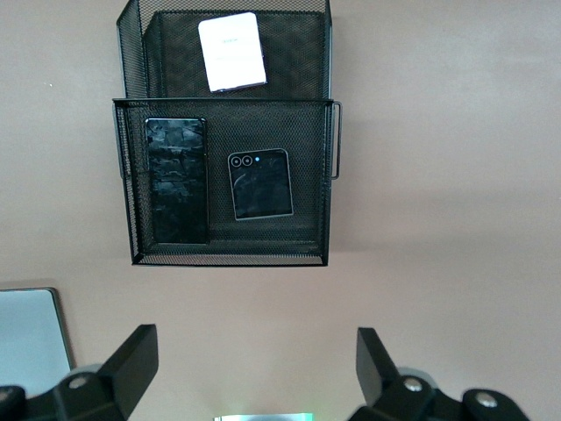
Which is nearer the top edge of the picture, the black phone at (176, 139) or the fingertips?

the black phone at (176, 139)

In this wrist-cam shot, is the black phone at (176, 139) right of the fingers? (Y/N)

N

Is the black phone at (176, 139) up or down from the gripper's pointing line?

up

